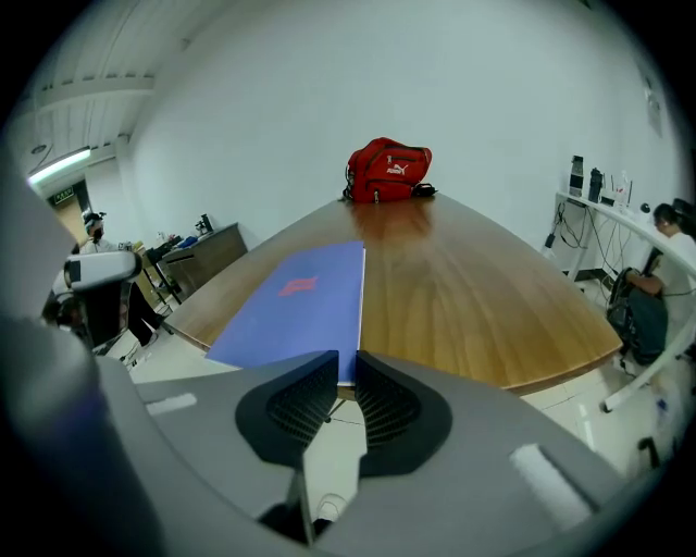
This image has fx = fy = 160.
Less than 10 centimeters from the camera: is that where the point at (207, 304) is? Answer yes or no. No
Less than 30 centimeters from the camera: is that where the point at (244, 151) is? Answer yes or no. No
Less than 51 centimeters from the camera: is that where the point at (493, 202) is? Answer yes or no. No
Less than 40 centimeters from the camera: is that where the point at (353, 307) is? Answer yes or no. Yes
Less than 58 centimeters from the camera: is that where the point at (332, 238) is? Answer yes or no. Yes
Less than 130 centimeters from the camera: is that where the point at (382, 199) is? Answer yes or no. Yes
